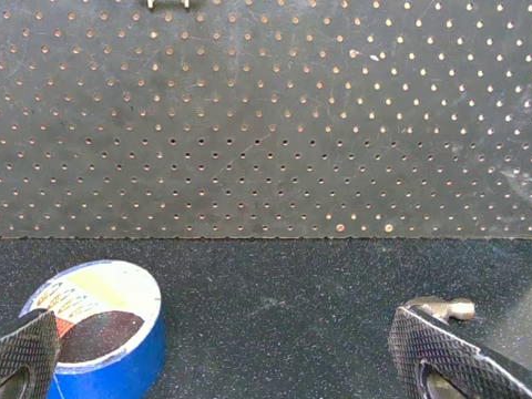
jaw tip to the tape roll at (102, 295) distance:
198 mm.
remaining end effector advance to the pegboard at (85, 118):
242 mm.
sideways move to the pegboard at (85, 118):
128 mm left.
